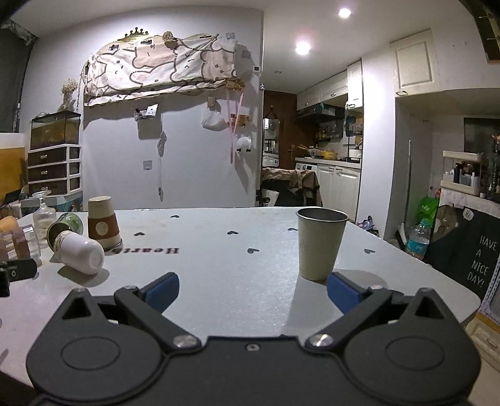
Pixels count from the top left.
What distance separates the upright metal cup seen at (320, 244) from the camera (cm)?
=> 33.0 centimeters
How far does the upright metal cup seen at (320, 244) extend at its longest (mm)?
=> 122 millimeters
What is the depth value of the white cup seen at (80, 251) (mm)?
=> 291 millimeters
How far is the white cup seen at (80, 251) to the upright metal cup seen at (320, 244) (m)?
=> 0.378 meters
